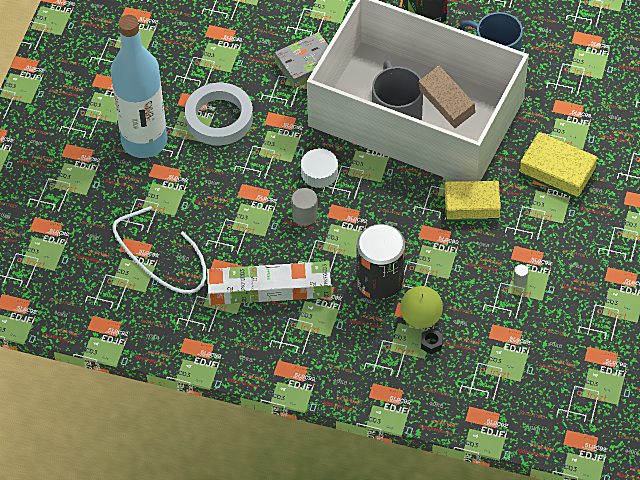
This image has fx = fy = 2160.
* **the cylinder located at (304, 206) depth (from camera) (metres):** 3.41
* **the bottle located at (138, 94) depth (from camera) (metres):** 3.38
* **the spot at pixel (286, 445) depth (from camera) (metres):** 4.06
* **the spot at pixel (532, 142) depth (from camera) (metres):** 3.48
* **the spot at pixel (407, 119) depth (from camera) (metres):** 3.41
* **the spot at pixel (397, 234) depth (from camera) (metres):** 3.30
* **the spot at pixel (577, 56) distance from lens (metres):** 3.62
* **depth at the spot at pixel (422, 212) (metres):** 3.45
